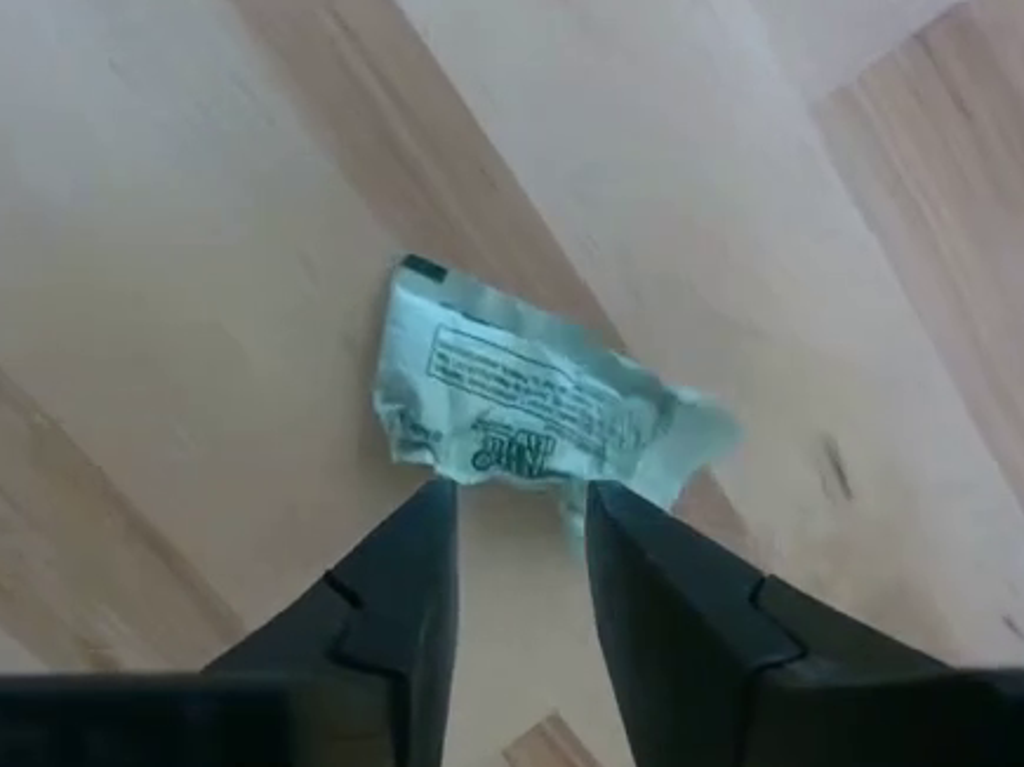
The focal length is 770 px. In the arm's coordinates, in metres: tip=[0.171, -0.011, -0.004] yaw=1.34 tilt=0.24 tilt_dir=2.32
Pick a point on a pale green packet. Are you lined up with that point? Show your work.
Pale green packet: at (509, 403)
Spot straight below the gripper: (524, 499)
Offset right in the picture ≈ -0.003 m
Offset up in the picture ≈ 0.016 m
Picture right, in the arm's axes = (cos(yaw), sin(yaw)) = (cos(1.34), sin(1.34)) = (0.229, 0.973)
Picture up, in the arm's axes = (-sin(yaw), cos(yaw)) = (-0.973, 0.229)
Move = offset right × picture right + offset up × picture up = -0.003 × (0.229, 0.973) + 0.016 × (-0.973, 0.229) = (-0.016, 0.001) m
Target = tip + move = (0.171, -0.011) + (-0.016, 0.001) = (0.155, -0.010) m
Length of the move = √((-0.016)² + 0.001²) = 0.016 m
Lined up (within 0.02 m)? 0.016 < 0.02, so yes
